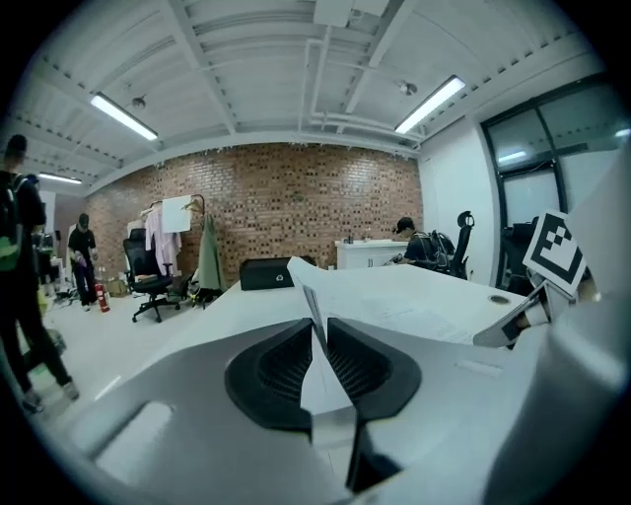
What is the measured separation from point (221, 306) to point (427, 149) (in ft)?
11.617

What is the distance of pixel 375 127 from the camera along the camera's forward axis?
1.867m

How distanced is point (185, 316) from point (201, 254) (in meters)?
0.803

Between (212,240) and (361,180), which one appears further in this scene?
(361,180)

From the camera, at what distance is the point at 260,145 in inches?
79.21

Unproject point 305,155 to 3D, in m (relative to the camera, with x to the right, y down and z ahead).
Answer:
(-0.188, -1.478, 2.129)

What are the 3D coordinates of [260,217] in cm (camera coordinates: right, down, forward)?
(-84.2, -46.3, 212.2)

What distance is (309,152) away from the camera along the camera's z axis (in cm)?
213.4

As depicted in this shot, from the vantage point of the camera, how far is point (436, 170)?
2.040 meters

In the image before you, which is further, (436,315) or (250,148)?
(250,148)

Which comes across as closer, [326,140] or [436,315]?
[436,315]

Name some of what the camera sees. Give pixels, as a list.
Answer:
- page (308, 287)

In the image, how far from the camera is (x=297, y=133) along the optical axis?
2018 mm

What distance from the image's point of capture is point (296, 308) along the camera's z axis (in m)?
0.321

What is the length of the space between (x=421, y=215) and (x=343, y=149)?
6.306 feet

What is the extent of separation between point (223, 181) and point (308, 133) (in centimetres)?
153.1

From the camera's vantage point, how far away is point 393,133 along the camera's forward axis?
6.284 ft

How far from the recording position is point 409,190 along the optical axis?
2.445 m
